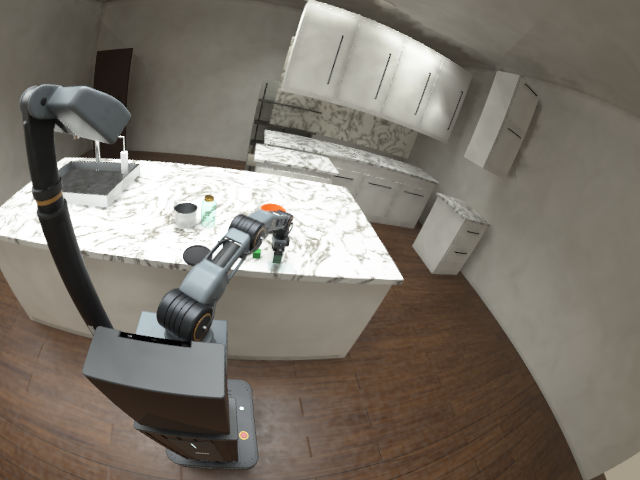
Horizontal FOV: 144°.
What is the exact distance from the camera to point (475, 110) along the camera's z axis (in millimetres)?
3135

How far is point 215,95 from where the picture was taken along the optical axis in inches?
145.36

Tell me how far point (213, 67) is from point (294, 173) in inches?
112.06

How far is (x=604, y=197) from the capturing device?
137.1cm

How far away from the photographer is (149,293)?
1.064m

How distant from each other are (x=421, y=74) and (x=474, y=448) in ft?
13.402

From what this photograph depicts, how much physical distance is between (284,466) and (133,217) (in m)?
1.607

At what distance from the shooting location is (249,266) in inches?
42.54

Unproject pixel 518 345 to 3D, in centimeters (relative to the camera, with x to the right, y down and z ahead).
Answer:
(238.5, 126.8, 222.8)

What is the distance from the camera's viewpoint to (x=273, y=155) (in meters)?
2.589

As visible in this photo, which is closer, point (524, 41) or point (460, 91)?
point (524, 41)

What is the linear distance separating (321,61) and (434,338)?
3234 mm

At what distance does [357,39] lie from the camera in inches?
92.52

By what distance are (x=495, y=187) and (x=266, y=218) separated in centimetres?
334.9

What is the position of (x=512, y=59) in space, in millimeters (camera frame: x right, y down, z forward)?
(2365, -2218, 1928)

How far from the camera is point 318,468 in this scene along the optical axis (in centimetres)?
106.3

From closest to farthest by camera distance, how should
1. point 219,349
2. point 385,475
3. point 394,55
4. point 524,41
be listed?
point 219,349 < point 385,475 < point 524,41 < point 394,55

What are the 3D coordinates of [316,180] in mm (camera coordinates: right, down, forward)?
(-37, -631, 2657)

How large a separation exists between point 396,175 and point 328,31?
213.5 cm

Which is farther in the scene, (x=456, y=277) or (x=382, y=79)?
(x=456, y=277)

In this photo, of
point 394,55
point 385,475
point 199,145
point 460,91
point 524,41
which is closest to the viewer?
point 385,475

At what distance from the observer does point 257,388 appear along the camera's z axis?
1.419 meters

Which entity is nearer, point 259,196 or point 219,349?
point 219,349
